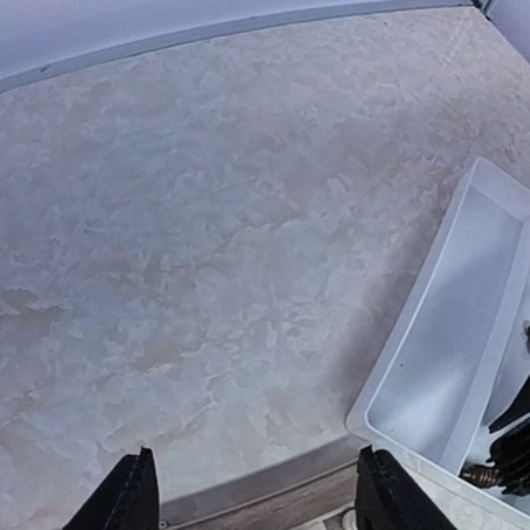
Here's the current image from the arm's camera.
Q1. Tell me how much farther the gripper must advance to line up with the white tray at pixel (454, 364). Give it in cm.
A1. 19.6 cm ahead.

Q2. Measure the sideways offset of the white tray from the jaws. Give it in cm.
A2. Roughly 15.5 cm right.

